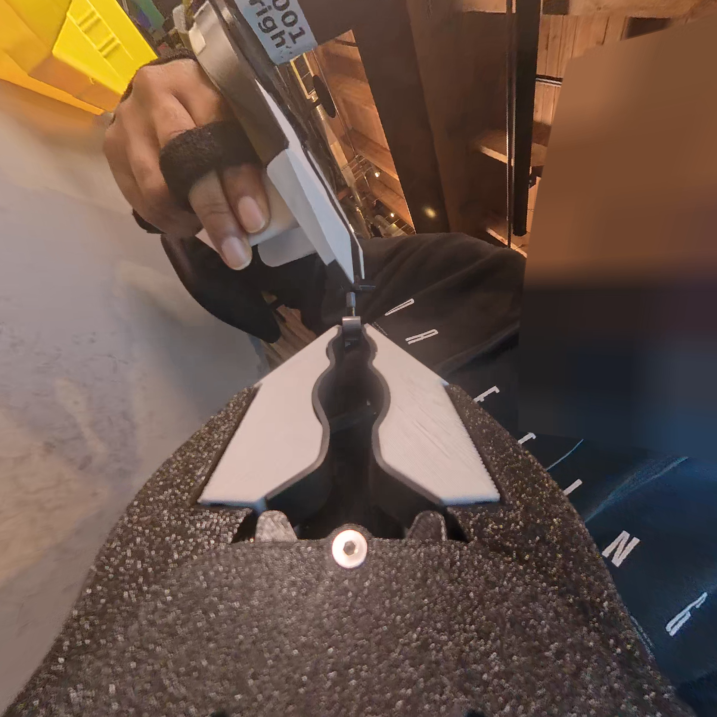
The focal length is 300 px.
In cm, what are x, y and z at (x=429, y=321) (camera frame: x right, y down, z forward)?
(7.4, -3.9, 31.4)

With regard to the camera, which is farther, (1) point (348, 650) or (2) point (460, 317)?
(2) point (460, 317)

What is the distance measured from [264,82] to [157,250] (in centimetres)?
21.2

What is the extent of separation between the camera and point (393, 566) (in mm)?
50

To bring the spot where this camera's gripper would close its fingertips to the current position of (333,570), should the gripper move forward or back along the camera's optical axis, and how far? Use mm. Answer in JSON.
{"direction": "back", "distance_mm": 103}

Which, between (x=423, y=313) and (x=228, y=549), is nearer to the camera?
(x=228, y=549)

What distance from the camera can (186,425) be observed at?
0.614 feet

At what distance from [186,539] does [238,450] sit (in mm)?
21

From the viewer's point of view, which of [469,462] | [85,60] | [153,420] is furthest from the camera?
[85,60]

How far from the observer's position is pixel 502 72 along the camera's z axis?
3037mm

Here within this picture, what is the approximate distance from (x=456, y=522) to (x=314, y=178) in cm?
14.8

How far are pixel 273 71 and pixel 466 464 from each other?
244mm

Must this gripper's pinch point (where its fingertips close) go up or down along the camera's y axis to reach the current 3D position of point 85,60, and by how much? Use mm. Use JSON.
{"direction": "up", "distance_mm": 325}

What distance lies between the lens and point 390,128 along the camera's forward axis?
4.010 metres

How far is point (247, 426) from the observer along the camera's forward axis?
0.265 ft

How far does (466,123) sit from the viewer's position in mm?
3730

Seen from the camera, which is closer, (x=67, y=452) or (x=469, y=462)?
(x=469, y=462)

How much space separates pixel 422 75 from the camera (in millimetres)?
3222

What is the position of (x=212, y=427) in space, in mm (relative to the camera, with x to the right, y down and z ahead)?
(-39, 19, 80)

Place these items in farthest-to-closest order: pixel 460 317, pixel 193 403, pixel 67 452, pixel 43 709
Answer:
pixel 460 317, pixel 193 403, pixel 67 452, pixel 43 709

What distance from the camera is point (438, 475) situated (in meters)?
0.069

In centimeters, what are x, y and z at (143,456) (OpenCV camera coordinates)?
(-10.6, 4.8, 14.9)

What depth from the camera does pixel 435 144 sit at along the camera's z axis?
3731 millimetres

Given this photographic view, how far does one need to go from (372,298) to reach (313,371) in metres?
0.282

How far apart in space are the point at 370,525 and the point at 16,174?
330 mm

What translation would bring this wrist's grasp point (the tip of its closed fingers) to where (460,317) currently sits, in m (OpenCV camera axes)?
(0.104, -0.028, 0.155)

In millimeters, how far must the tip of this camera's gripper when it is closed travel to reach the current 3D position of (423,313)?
187
